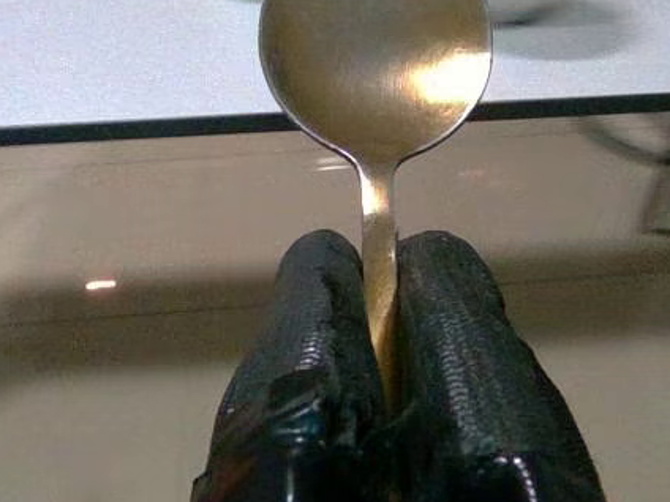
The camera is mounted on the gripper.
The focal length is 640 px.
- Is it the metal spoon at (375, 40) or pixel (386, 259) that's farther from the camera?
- the metal spoon at (375, 40)
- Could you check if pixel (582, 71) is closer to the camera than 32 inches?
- yes
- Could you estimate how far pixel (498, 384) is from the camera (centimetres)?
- 6.5 centimetres
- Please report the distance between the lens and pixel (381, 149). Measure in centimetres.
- 11.5 centimetres
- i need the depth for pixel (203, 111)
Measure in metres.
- 0.399 metres
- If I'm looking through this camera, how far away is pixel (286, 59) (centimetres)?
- 11.8 centimetres
